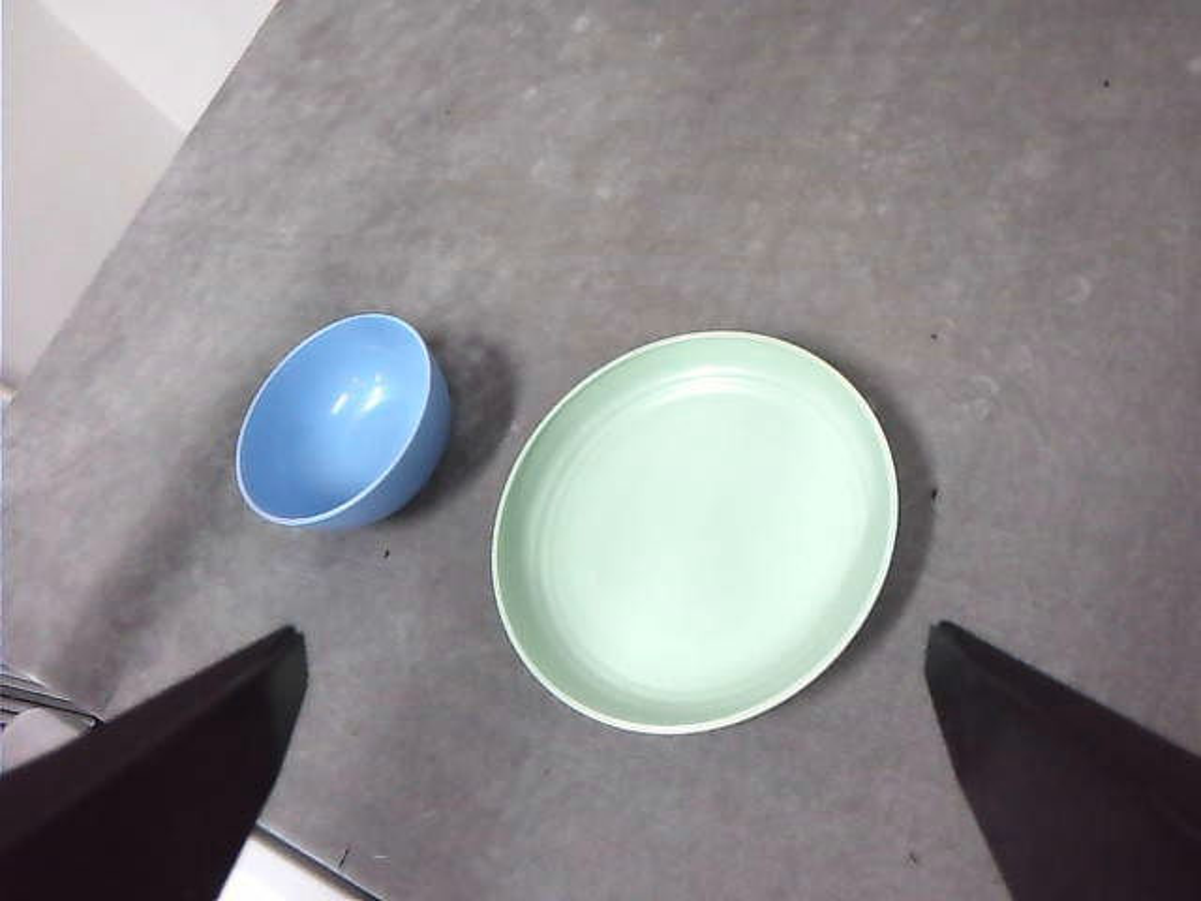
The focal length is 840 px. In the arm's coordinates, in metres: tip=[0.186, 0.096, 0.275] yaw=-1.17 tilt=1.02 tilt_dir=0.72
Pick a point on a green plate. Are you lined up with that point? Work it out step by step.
Green plate: at (695, 535)
Spot straight below the gripper: (920, 866)
Offset right in the image ≈ -0.076 m
Offset up in the image ≈ 0.144 m
Image right, in the arm's axes = (cos(yaw), sin(yaw)) = (cos(-1.17), sin(-1.17)) = (0.390, -0.921)
Image up, in the arm's axes = (-sin(yaw), cos(yaw)) = (0.921, 0.390)
Move = offset right * image right + offset up * image up = -0.076 * (0.390, -0.921) + 0.144 * (0.921, 0.390) = (0.103, 0.126) m
New position = tip + move = (0.186, 0.096) + (0.103, 0.126) = (0.289, 0.222) m
Length of the move = sqrt(0.103^2 + 0.126^2) = 0.163 m
Lined up (within 0.02 m)? 0.163 >= 0.02, so no
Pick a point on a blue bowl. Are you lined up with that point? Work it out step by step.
Blue bowl: at (344, 436)
Spot straight below the gripper: (920, 866)
Offset right in the image ≈ -0.299 m
Offset up in the image ≈ 0.251 m
Image right, in the arm's axes = (cos(yaw), sin(yaw)) = (cos(-1.17), sin(-1.17)) = (0.390, -0.921)
Image up, in the arm's axes = (-sin(yaw), cos(yaw)) = (0.921, 0.390)
Move = offset right * image right + offset up * image up = -0.299 * (0.390, -0.921) + 0.251 * (0.921, 0.390) = (0.115, 0.373) m
New position = tip + move = (0.186, 0.096) + (0.115, 0.373) = (0.301, 0.469) m
Length of the move = sqrt(0.115^2 + 0.373^2) = 0.390 m
Lined up (within 0.02 m)? 0.390 >= 0.02, so no
